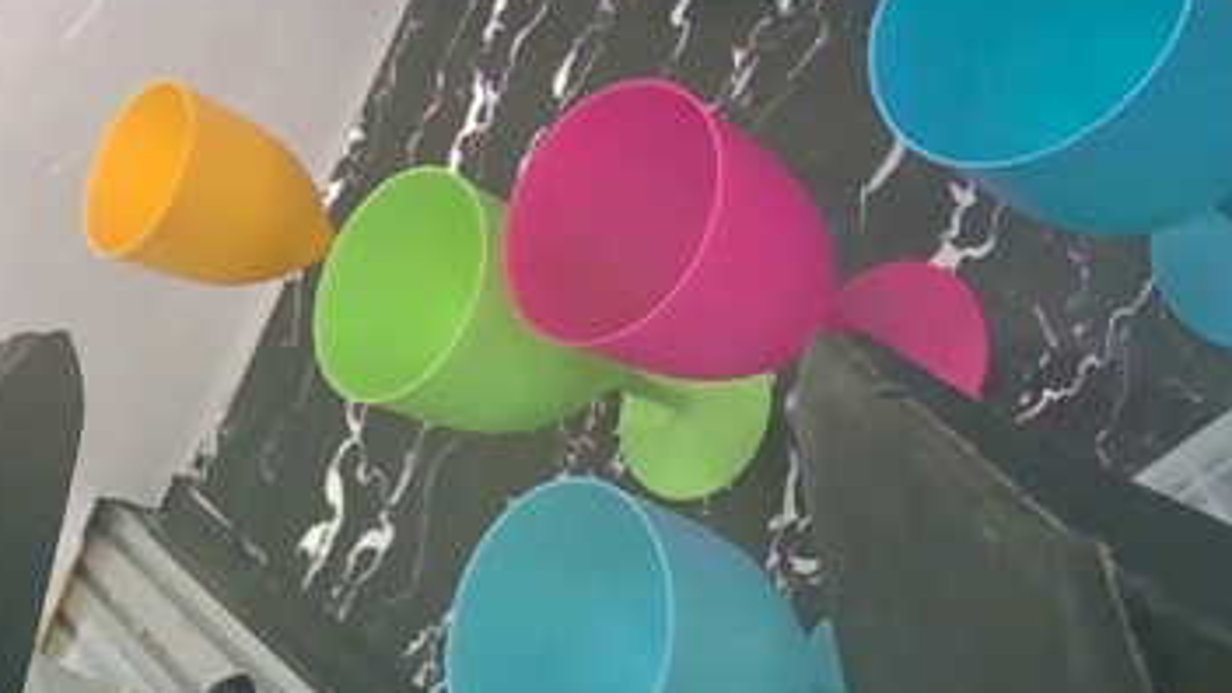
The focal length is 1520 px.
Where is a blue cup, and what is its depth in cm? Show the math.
Location: (621, 656)
Edge pixels: (449, 642), (803, 642)
Span in pixels = 803 − 449 = 354 px
True span ≈ 9.9 cm
Depth = focal length × true span / span in pixels = 1520 × 9.9 / 354 = 42.5 cm
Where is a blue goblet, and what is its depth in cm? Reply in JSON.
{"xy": [1065, 64], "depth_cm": 42.6}
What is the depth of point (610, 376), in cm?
55.4
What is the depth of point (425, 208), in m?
0.531
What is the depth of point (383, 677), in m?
0.687
